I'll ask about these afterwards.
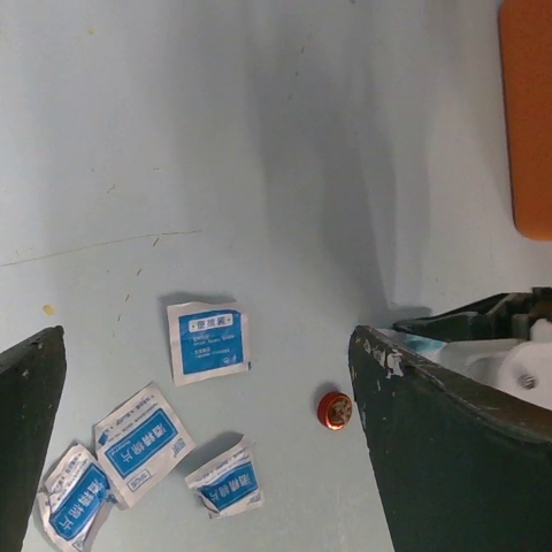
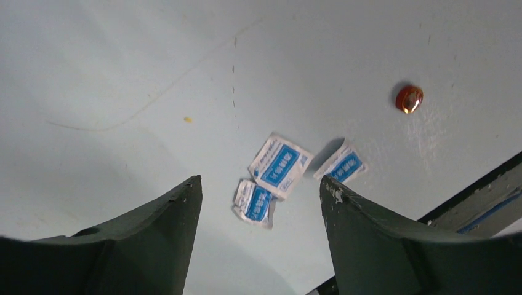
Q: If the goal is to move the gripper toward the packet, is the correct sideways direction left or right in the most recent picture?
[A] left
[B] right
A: B
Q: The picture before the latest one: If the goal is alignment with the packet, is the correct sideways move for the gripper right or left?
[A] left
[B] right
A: A
